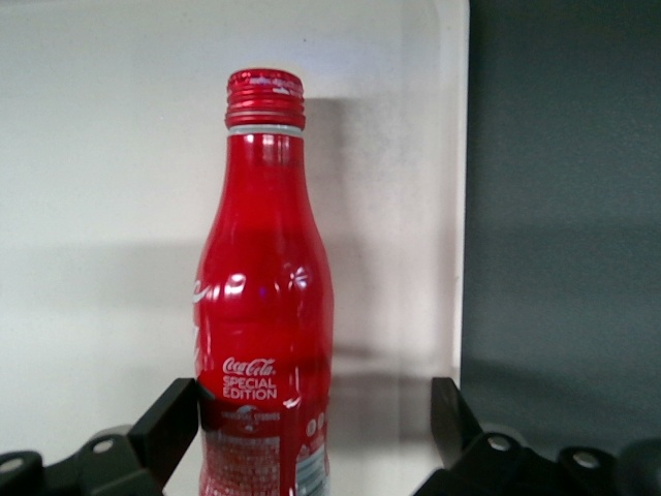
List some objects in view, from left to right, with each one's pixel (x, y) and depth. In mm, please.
1. white plastic tray: [112, 129], 190 mm
2. red bottle: [262, 295], 127 mm

